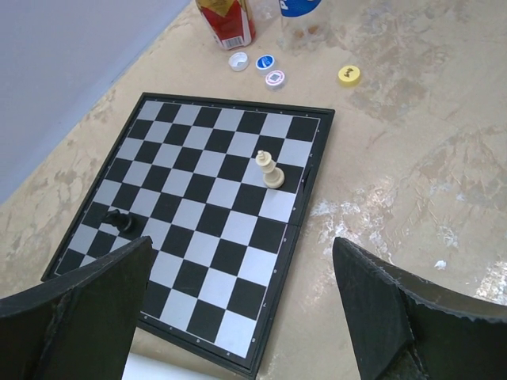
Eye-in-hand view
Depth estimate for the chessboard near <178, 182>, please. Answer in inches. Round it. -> 16 in from the camera.
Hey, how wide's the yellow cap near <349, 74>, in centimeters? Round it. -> Looks like 3 cm.
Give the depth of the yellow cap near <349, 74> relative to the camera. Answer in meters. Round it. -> Close to 0.42 m.
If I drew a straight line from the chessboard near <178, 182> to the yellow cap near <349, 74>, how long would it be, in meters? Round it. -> About 0.27 m.
